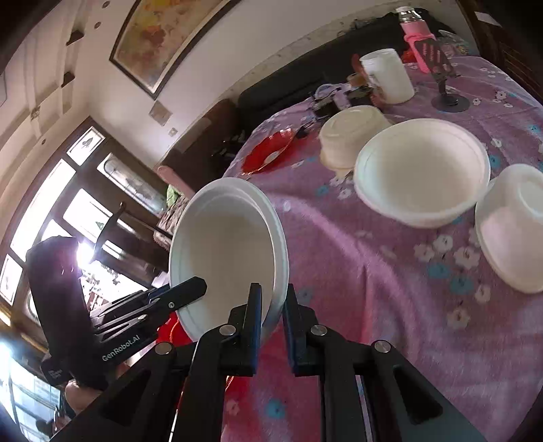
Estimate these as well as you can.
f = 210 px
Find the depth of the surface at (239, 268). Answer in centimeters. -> 18.1 cm
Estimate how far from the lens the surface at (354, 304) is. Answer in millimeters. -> 179 mm
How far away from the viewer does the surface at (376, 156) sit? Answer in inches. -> 8.0 in
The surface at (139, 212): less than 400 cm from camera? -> Yep
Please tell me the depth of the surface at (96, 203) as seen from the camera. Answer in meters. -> 2.332 m
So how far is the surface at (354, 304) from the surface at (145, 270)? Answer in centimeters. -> 322.6 cm
